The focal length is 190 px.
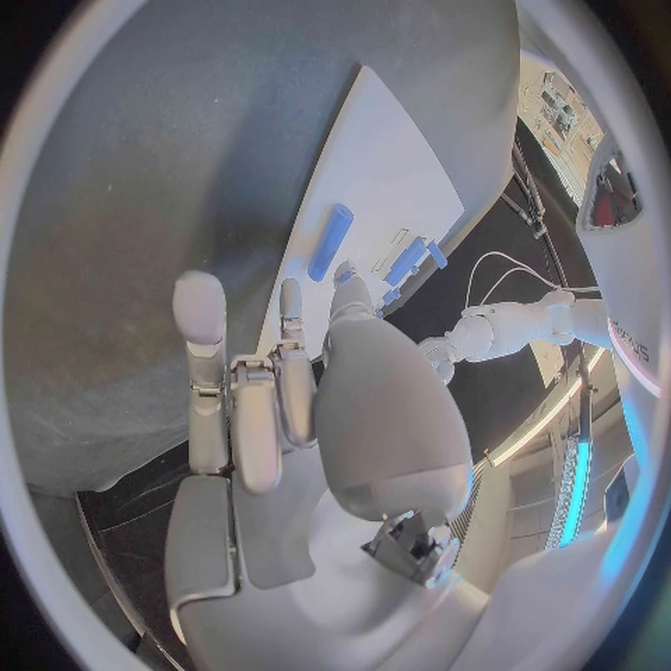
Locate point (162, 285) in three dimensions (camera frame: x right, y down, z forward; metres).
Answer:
(-0.086, -0.020, 0.074)

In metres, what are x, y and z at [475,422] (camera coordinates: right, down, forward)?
(0.908, 0.439, 0.910)

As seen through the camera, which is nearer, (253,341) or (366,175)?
(366,175)

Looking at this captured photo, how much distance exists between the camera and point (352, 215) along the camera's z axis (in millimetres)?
110

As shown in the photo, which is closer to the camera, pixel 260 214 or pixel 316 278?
pixel 260 214

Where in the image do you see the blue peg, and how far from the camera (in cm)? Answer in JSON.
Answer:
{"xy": [330, 242], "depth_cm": 11.7}

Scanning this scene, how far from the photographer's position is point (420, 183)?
5.58 inches

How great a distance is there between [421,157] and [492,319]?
1.372 ft

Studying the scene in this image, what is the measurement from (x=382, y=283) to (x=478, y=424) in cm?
115.0

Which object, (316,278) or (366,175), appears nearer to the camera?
(366,175)

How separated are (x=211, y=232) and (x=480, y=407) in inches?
52.57

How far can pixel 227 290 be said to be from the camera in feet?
0.369

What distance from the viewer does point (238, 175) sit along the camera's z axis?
2.50 inches

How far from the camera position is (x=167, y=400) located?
0.153 m

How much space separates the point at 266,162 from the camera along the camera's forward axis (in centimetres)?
6.7

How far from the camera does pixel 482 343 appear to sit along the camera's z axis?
35.6cm

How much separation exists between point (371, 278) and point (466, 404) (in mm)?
1114

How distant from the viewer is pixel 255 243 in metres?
0.101
